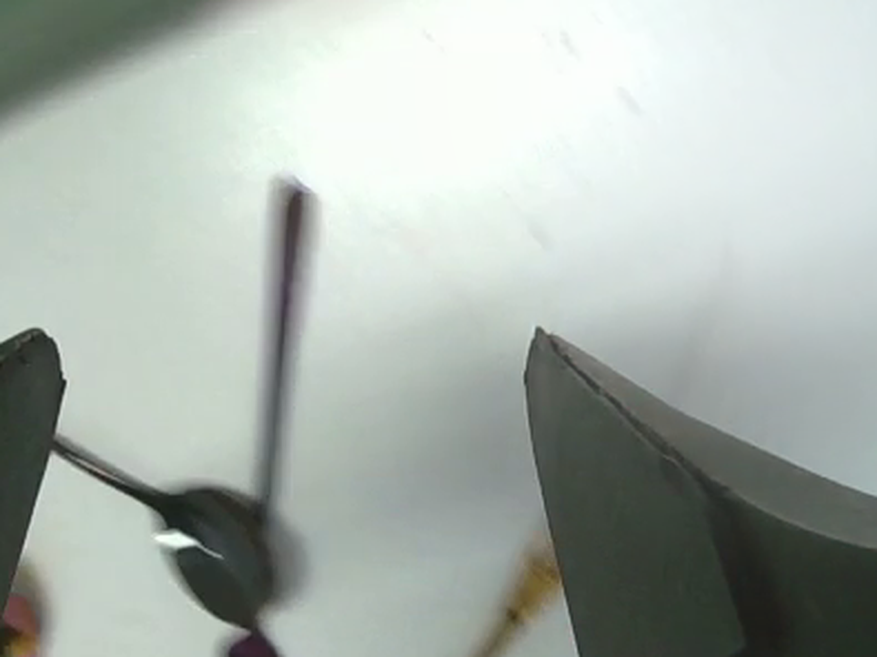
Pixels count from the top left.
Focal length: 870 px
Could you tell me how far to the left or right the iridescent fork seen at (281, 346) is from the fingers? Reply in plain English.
That's 0.010m to the left.
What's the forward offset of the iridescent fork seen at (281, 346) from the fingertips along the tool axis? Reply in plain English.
Looks like 0.079m.
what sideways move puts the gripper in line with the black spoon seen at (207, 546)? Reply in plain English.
Just about 0.034m to the left.
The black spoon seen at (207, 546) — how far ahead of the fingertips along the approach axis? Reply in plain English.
About 0.025m.
